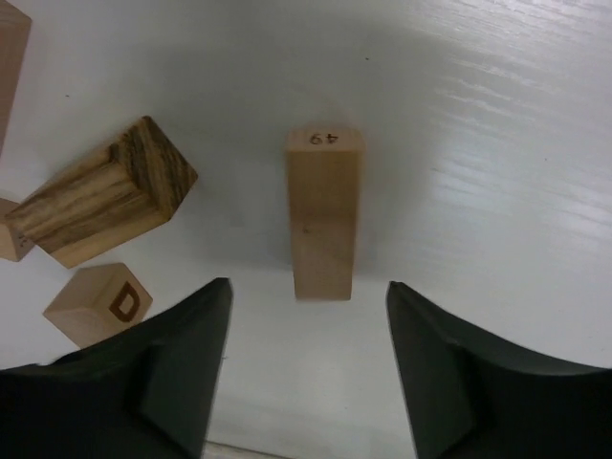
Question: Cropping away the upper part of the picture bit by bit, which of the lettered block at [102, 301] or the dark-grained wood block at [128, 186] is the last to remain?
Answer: the lettered block

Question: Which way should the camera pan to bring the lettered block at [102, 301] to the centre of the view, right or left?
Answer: left

